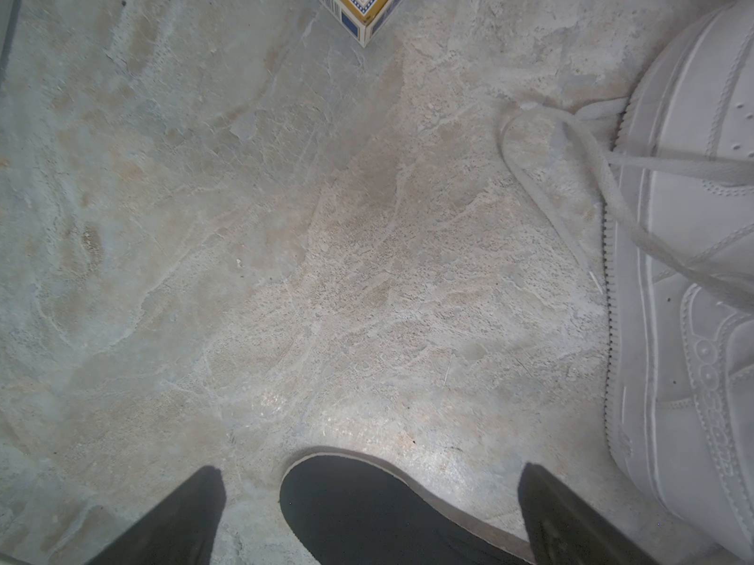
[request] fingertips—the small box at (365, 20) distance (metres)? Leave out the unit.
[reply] 0.212
